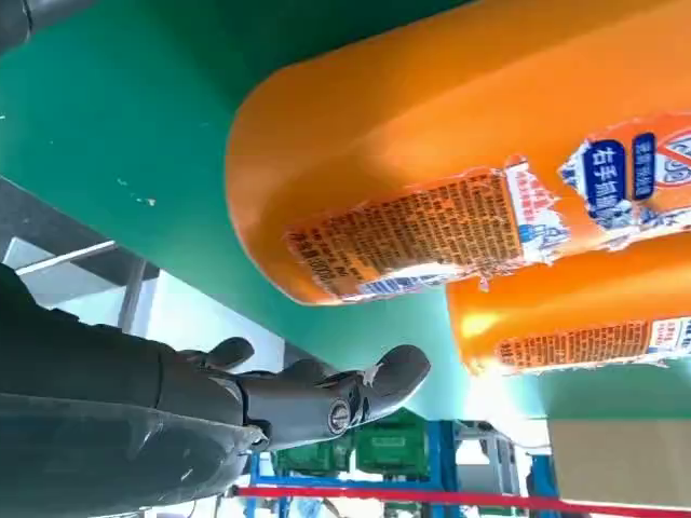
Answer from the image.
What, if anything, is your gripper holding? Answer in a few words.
Nothing, it's empty.
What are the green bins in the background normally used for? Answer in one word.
Storage
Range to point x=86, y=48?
Roughly 161 millimetres
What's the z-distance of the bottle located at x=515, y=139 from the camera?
Roughly 117 millimetres
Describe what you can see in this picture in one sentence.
Two orange containers with worn, peeling labels are on a green surface, with dark robotic fingers nearby and shelving or bins in the background.
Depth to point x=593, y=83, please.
Roughly 109 millimetres
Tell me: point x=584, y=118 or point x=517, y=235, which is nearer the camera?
Point x=584, y=118
